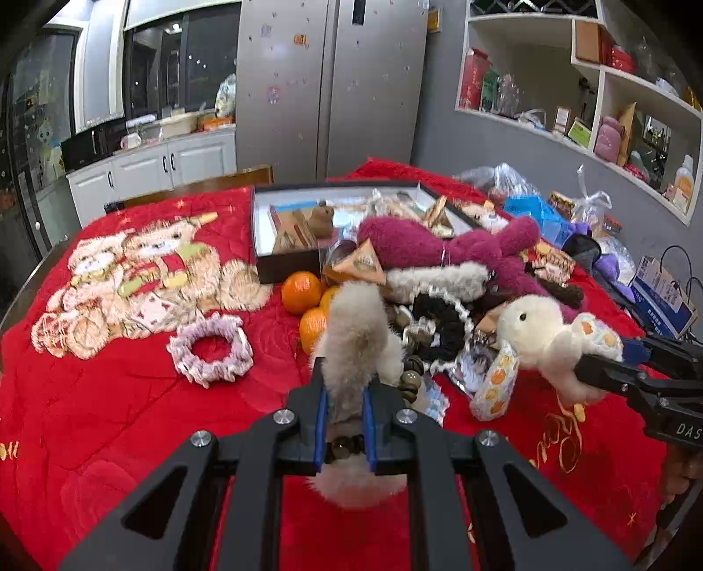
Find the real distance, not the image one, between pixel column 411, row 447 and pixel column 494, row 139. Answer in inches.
44.5

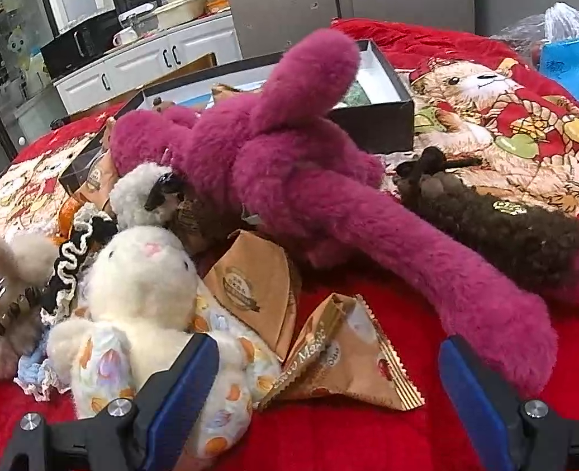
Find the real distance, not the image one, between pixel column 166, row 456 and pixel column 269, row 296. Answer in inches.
3.0

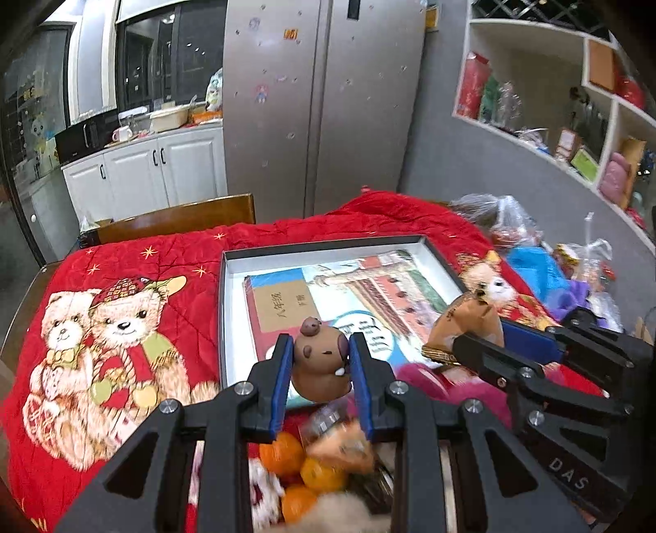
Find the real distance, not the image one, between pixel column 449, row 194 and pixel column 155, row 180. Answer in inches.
66.7

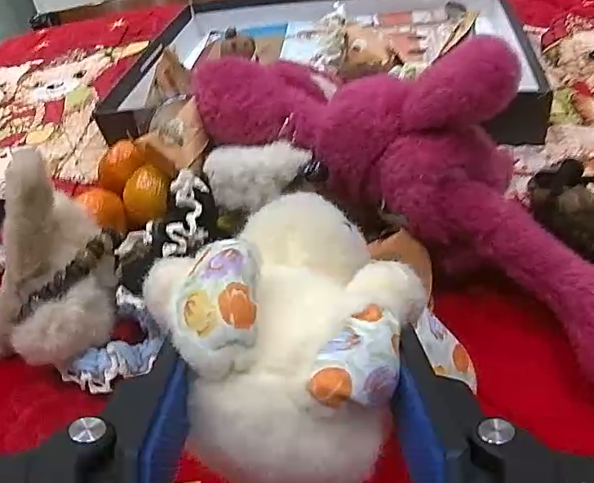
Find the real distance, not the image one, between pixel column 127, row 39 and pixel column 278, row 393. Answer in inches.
21.5

